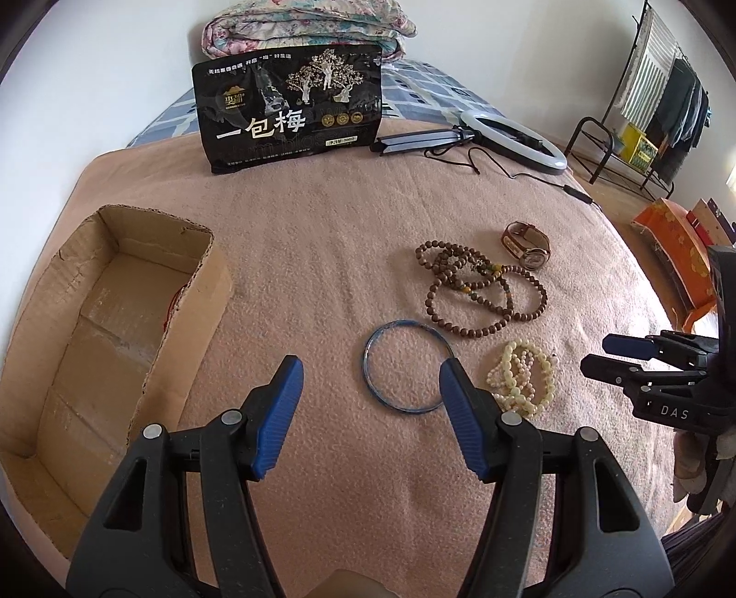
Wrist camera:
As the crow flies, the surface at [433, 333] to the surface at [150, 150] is fifty centimetres.
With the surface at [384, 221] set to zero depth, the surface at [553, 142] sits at one hundred twenty-nine centimetres.
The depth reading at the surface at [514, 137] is fifty-five centimetres.
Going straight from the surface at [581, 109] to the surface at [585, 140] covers twenty-six centimetres.
